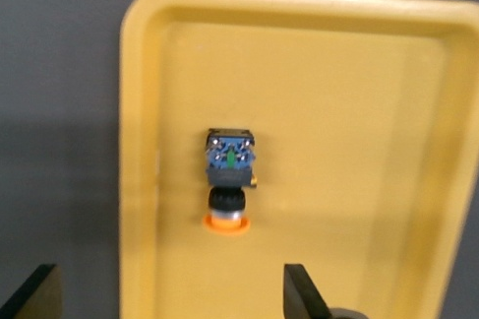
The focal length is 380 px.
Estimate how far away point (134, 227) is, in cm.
30.3
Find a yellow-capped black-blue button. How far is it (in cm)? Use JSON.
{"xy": [229, 176], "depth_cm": 28.1}
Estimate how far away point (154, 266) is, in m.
0.34
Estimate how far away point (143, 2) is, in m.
0.25
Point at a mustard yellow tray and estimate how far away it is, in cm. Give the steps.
Position in the image: (344, 83)
Opposite edges: (119, 180), (474, 183)
Span in pixels = √((474 − 119)² + (183 − 180)²) = 355 px
Physical span ≈ 26.9 cm
Distance = focal length × physical span ÷ span in pixels = 380 × 26.9 ÷ 355 = 28.8 cm
